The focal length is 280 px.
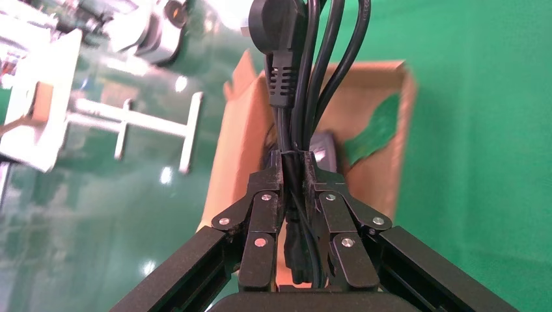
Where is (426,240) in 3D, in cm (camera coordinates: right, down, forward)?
(14.5, 7.9, 27.3)

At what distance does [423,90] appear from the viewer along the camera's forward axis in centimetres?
29.2

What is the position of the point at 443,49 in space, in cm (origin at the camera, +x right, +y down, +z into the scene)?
(16.9, -11.2, 28.5)

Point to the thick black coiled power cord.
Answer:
(301,84)

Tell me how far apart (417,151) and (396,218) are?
0.072 meters

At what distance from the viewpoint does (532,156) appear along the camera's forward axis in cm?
23.5

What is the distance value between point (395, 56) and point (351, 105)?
0.071 m

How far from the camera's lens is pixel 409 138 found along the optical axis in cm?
29.4

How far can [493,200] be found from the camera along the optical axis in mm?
247

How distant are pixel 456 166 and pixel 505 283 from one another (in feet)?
0.345

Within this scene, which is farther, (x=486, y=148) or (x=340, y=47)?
(x=340, y=47)

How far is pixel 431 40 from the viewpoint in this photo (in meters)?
0.292

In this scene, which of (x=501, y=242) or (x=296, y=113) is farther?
(x=501, y=242)

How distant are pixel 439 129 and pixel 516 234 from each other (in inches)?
4.35

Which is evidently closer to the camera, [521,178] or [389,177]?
[521,178]

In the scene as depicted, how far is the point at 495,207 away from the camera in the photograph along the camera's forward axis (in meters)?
0.246

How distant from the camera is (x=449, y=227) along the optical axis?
0.863 ft

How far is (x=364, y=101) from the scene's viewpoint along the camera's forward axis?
1.074 feet
